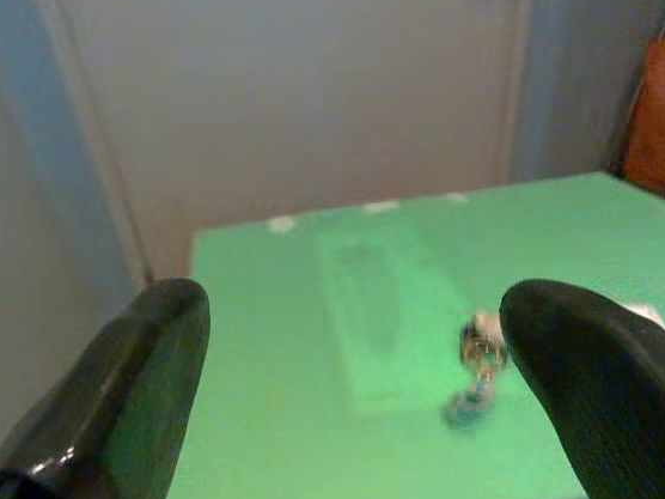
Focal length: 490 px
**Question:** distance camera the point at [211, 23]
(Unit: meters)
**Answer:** 0.860 m.

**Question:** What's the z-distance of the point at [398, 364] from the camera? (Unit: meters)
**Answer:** 0.376 m.

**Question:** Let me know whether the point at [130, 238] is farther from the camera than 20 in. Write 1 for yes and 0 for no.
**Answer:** 1

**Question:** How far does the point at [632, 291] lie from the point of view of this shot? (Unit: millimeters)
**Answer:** 444 mm.

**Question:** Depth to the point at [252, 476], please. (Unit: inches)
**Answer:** 11.8 in.

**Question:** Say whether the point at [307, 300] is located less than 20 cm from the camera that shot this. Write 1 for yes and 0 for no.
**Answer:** 0

